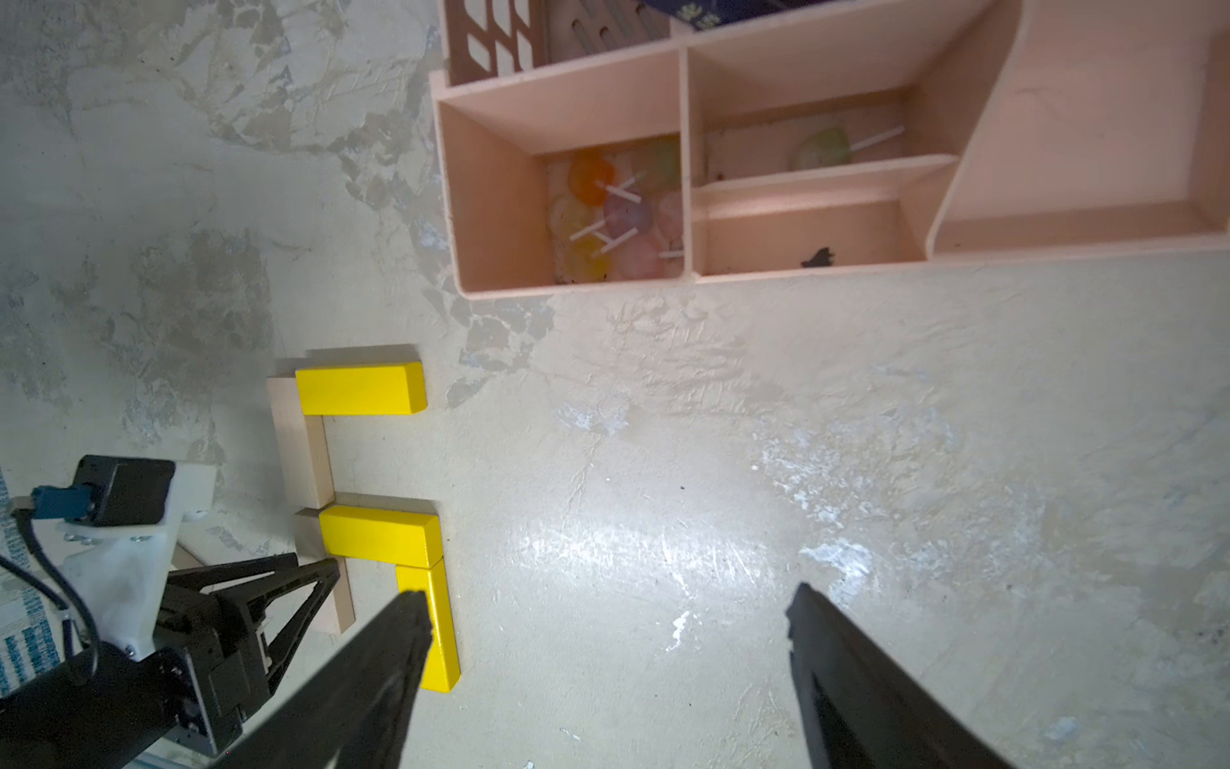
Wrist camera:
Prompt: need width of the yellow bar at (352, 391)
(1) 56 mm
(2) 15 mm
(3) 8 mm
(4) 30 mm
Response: (4) 30 mm

